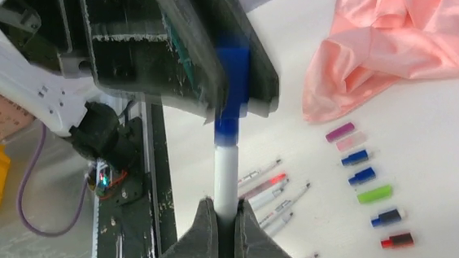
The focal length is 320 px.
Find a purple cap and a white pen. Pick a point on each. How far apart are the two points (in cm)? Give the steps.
Purple cap: at (347, 128), depth ≈ 45.9 cm
White pen: at (264, 170), depth ≈ 49.0 cm
Offset in the image plane ≈ 13.4 cm
Depth offset = 49.0 - 45.9 = 3.1 cm
Total distance = sqrt(offset in the image plane^2 + depth offset^2) = sqrt(13.4^2 + 3.1^2) = 13.8 cm
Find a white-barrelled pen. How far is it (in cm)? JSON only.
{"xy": [282, 221], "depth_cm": 43.9}
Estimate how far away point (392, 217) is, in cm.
37.9
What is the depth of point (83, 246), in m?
0.57
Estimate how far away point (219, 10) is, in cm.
11.0
